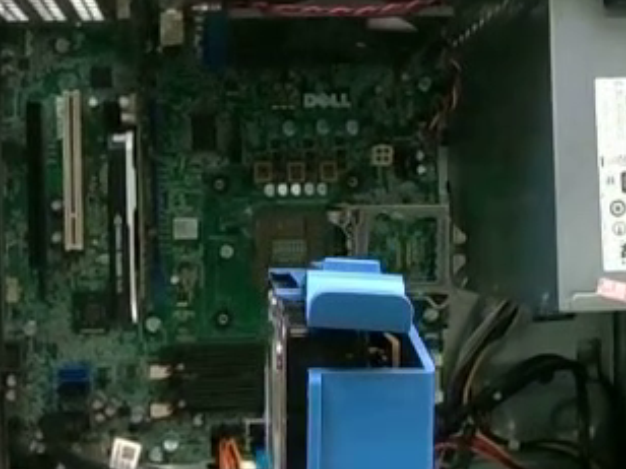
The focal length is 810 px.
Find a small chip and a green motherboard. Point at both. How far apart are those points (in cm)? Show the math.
Small chip: at (188, 224), depth ≈ 44.5 cm
Green motherboard: at (218, 157), depth ≈ 44.7 cm
Gap in the image plane ≈ 4.1 cm
Depth gap = 44.7 - 44.5 = 0.2 cm
Distance = sqrt(gap in the image plane^2 + depth gap^2) = sqrt(4.1^2 + 0.2^2) = 4.1 cm
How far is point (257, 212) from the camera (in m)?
0.448
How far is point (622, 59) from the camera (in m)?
0.322
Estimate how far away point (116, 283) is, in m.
0.373
